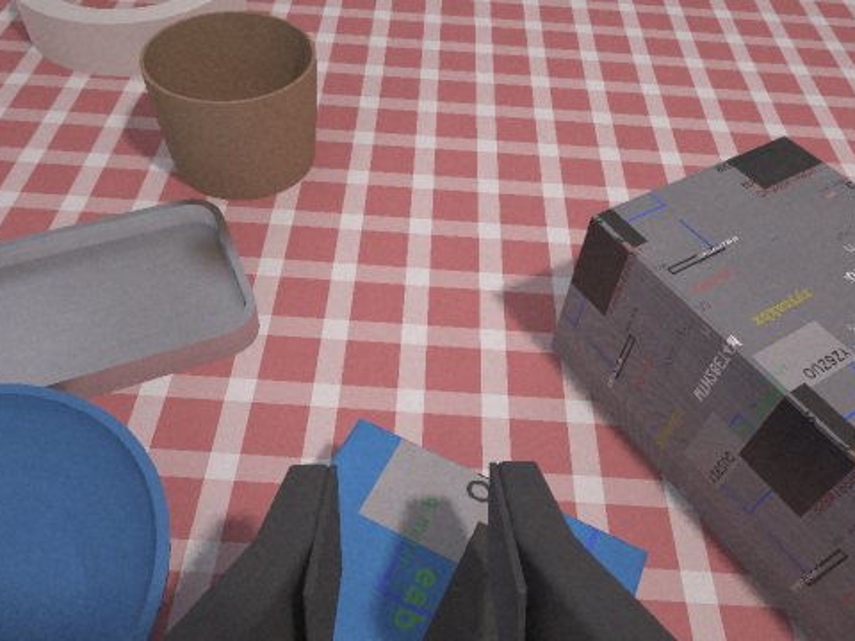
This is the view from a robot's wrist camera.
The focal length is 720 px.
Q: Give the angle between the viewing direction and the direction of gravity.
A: About 40°.
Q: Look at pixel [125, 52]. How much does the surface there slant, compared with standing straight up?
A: About 0°.
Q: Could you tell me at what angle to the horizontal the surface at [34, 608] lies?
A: About 0°.
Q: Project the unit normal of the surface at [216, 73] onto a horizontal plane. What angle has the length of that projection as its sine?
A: About 86°.
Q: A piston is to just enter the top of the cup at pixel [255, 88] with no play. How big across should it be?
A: About 5.7cm.
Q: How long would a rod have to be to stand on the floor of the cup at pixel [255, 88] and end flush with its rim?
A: About 3.9cm.
